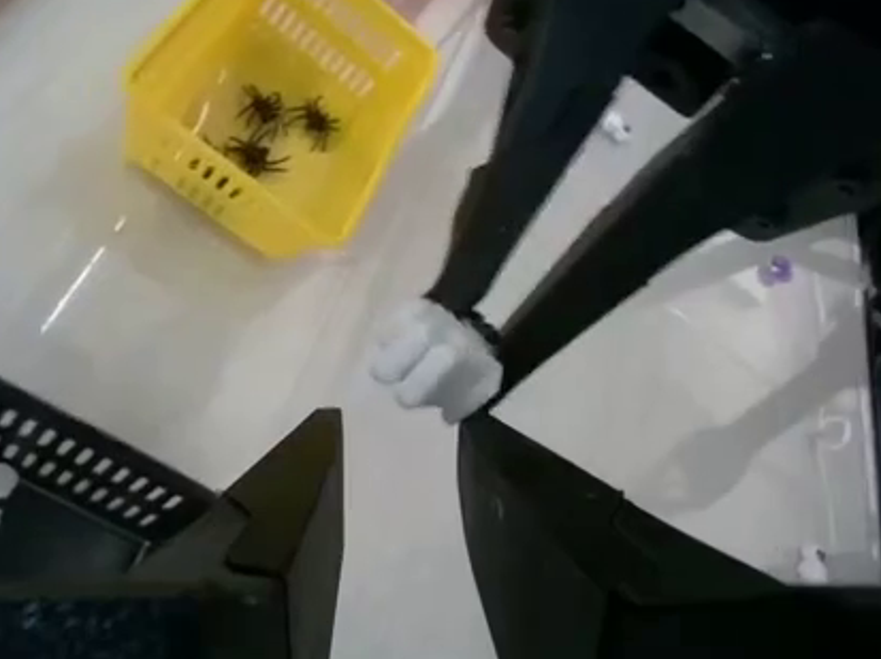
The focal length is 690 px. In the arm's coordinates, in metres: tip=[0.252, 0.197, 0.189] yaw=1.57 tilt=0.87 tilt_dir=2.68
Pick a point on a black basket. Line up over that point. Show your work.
Black basket: pixel (101, 502)
Spot straight below the gripper: (139, 543)
Offset right in the picture ≈ -0.018 m
Offset up in the picture ≈ 0.013 m
Picture right, in the arm's axes = (cos(yaw), sin(yaw)) = (cos(1.57), sin(1.57)) = (0.001, 1.000)
Picture up, in the arm's axes = (-sin(yaw), cos(yaw)) = (-1.000, 0.001)
Move = offset right × picture right + offset up × picture up = -0.018 × (0.001, 1.000) + 0.013 × (-1.000, 0.001) = (-0.013, -0.018) m
New position = tip + move = (0.252, 0.197) + (-0.013, -0.018) = (0.239, 0.179) m
Distance to move = √((-0.013)² + (-0.018)²) = 0.022 m
Lined up to begin with (within 0.02 m)? 0.022 ≥ 0.02, so no
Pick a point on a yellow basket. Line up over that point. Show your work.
Yellow basket: pixel (284, 28)
Spot straight below the gripper: (139, 543)
Offset right in the picture ≈ 0.046 m
Offset up in the picture ≈ 0.274 m
Picture right, in the arm's axes = (cos(yaw), sin(yaw)) = (cos(1.57), sin(1.57)) = (0.001, 1.000)
Picture up, in the arm's axes = (-sin(yaw), cos(yaw)) = (-1.000, 0.001)
Move = offset right × picture right + offset up × picture up = 0.046 × (0.001, 1.000) + 0.274 × (-1.000, 0.001) = (-0.274, 0.046) m
New position = tip + move = (0.252, 0.197) + (-0.274, 0.046) = (-0.022, 0.243) m
Distance to move = √((-0.274)² + 0.046²) = 0.278 m
Lined up to begin with (within 0.02 m)? 0.278 ≥ 0.02, so no
